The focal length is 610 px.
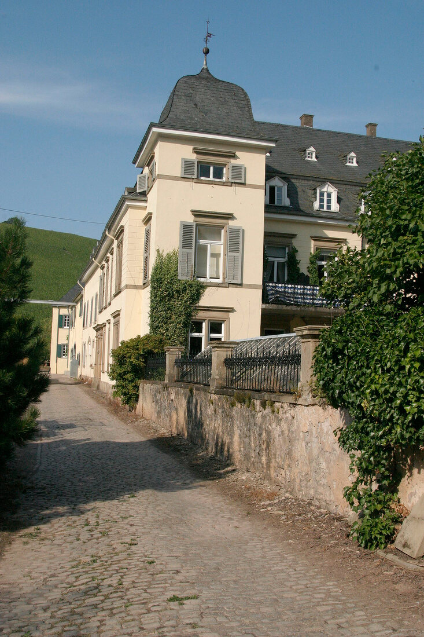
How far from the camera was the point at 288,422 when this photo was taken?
8.32 meters

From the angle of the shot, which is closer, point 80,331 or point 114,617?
point 114,617

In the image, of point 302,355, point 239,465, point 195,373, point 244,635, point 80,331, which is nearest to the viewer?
point 244,635

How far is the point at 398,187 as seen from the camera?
6.10m

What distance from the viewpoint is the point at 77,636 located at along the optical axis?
13.5 feet

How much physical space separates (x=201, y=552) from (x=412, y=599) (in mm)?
2163

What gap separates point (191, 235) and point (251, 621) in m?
18.6

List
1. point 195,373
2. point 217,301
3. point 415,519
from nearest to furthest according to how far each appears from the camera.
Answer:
1. point 415,519
2. point 195,373
3. point 217,301

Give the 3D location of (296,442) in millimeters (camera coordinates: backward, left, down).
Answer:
(-8062, -1116, 1639)

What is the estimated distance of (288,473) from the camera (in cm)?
829

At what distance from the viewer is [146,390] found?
19250 millimetres

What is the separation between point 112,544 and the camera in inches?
250

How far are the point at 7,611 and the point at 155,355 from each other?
1556cm

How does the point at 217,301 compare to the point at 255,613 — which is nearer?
the point at 255,613

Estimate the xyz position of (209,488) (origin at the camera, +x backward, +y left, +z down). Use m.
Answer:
(-9.37, 0.04, 2.61)

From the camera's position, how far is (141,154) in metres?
24.5

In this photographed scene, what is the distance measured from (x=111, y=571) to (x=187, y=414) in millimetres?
8522

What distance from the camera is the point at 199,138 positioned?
22.3 m

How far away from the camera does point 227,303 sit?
22297 millimetres

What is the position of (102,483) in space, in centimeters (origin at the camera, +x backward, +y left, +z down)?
(-948, 170, 256)

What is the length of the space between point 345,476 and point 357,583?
5.95 feet

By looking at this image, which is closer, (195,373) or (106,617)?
(106,617)

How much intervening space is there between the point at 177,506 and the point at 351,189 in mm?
23521
